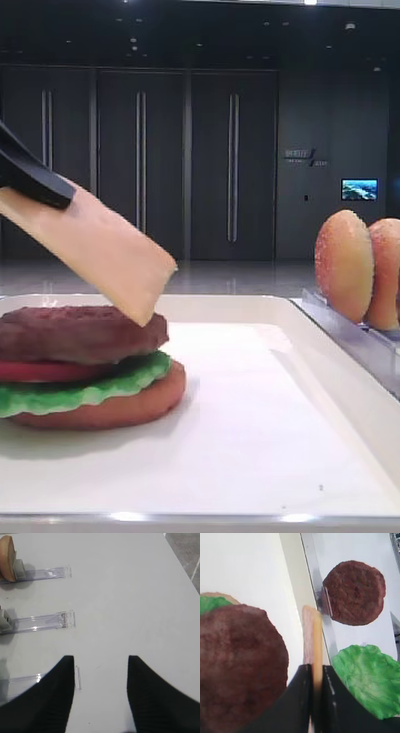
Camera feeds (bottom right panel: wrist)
the spot at pixel (233,676) to the spot at pixel (293,670) straight line (metres):
0.123
the spot at pixel (364,662) to the spot at pixel (368,720) straight line (metres):
0.245
the spot at pixel (332,700) to the spot at pixel (304,690) straight line (metres):
0.013
relative depth the spot at pixel (233,676) wrt the spot at pixel (332,700) (metres):
0.057
range to the spot at pixel (368,720) (metres):
0.070
the spot at pixel (293,670) depth estimate (metres):
0.257
measured depth of the spot at pixel (325,555) (metres):
0.348
